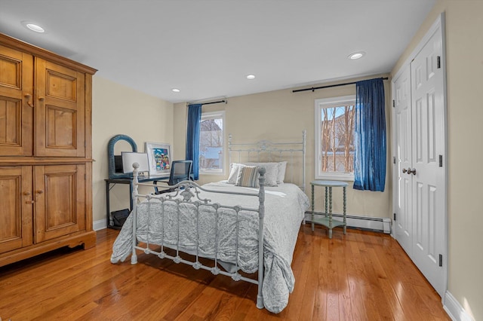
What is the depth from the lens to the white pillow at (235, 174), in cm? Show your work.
Edges: (238, 163), (233, 184)
Real span parallel to the image plane ≈ 35.7 cm
Span in the image = √((238 − 233)² + (184 − 163)²) = 22 px
Focal length ≈ 220 px
Depth = focal length × real span ÷ span in the image = 220 × 35.7 ÷ 22 = 357.0 cm
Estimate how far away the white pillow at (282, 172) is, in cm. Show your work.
Edges: (282, 161), (281, 183)
Real span parallel to the image plane ≈ 37.1 cm
Span in the image = √((282 − 281)² + (183 − 161)²) = 22 px
Depth = focal length × real span ÷ span in the image = 220 × 37.1 ÷ 22 = 371.0 cm
